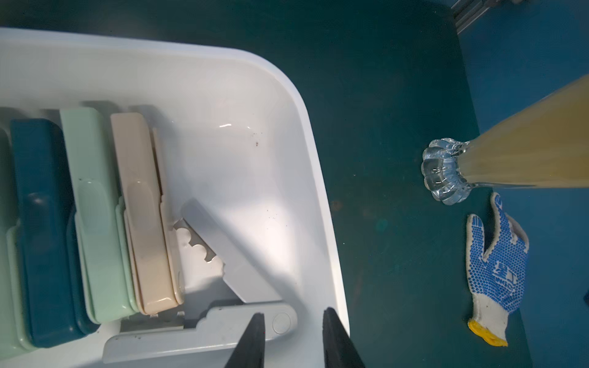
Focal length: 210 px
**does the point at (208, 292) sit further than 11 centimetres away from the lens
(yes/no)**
yes

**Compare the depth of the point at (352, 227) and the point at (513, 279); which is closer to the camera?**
point at (352, 227)

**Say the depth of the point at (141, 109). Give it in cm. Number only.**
15.8

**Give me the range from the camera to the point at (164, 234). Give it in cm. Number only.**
15.0

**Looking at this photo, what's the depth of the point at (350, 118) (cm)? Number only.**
25.7

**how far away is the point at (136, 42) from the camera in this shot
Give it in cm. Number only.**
12.3

